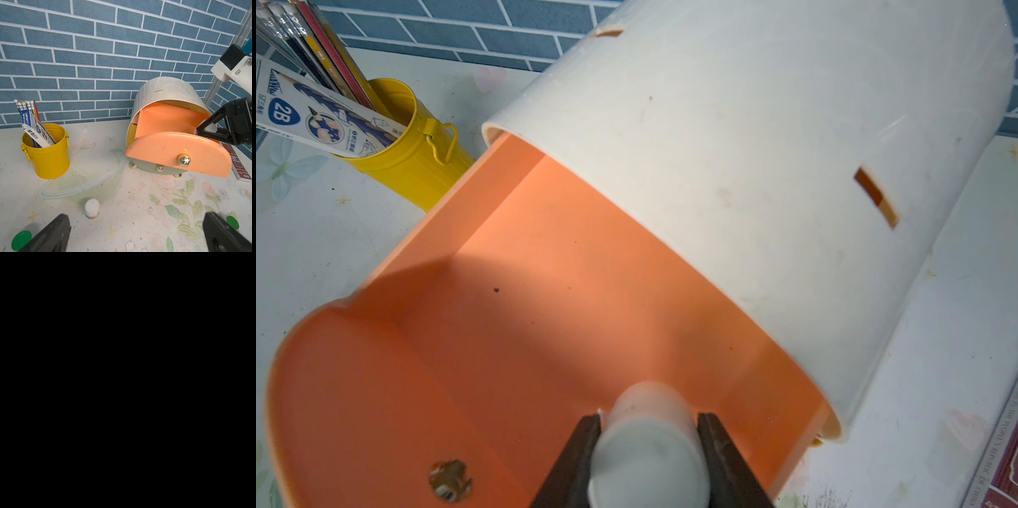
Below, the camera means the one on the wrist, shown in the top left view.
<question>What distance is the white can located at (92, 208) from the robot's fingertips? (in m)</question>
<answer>0.288 m</answer>
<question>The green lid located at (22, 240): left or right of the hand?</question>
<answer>left</answer>
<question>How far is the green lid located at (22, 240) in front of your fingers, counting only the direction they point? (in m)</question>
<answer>0.092 m</answer>
